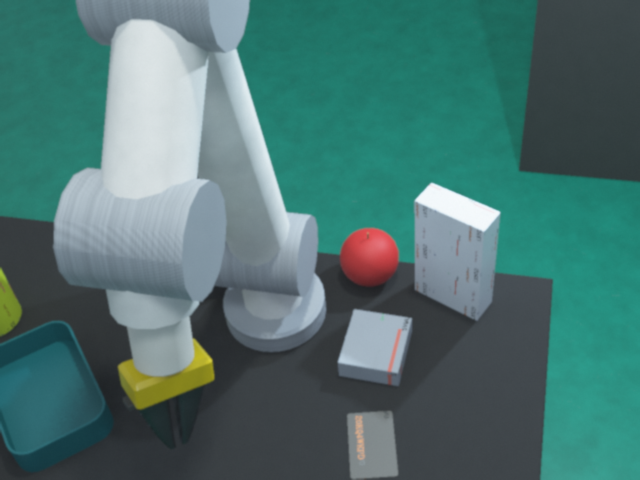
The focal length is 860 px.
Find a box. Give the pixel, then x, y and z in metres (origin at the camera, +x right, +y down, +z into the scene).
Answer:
(375, 347), at (0.069, 0.133, 1.063)

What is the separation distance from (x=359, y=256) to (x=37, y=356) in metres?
0.443

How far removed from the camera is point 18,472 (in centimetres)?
101.6

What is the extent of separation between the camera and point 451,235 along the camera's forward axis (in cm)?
103.6

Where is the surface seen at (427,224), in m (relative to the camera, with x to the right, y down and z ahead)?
(0.132, -0.019, 1.052)

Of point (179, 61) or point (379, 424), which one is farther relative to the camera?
point (379, 424)

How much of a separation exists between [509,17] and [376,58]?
0.471 m

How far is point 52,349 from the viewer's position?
1.136 meters

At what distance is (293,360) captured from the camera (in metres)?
1.095

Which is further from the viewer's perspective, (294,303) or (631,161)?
(631,161)

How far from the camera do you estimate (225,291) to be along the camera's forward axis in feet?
3.842

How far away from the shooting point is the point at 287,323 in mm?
1093

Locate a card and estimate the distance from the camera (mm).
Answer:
[372,445], 1001 mm

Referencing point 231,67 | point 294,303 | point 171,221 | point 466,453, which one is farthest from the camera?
point 294,303

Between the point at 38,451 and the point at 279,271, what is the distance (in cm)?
34.6

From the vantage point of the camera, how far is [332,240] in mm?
2148

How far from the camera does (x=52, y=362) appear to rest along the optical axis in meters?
1.121

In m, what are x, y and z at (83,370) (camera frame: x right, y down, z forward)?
(-0.305, 0.168, 1.108)

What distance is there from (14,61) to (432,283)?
216.1 cm
